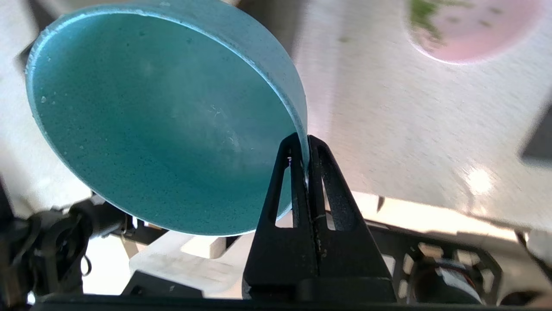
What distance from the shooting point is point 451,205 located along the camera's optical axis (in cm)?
42.7

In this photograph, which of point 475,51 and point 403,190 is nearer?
point 475,51

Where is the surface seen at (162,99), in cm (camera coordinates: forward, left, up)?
(14.9, 6.2, 3.0)

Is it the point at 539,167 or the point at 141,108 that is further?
the point at 539,167

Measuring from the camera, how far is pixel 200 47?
0.137 m

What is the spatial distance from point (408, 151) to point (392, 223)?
6.04 inches

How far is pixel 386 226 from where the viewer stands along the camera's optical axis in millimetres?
499

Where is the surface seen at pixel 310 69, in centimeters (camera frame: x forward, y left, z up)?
(37.9, -4.5, 11.8)

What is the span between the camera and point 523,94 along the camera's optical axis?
12.66 inches

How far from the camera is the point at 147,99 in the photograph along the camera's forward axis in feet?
0.477

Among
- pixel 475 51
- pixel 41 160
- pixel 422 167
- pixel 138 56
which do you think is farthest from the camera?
pixel 41 160

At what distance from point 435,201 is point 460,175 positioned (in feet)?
0.190

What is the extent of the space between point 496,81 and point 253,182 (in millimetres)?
331

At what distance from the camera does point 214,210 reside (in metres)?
0.153

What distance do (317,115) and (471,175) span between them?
234mm

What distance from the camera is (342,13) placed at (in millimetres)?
333

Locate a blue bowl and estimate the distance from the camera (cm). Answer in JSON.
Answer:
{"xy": [159, 120], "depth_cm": 15.3}

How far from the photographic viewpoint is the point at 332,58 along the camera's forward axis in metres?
0.364
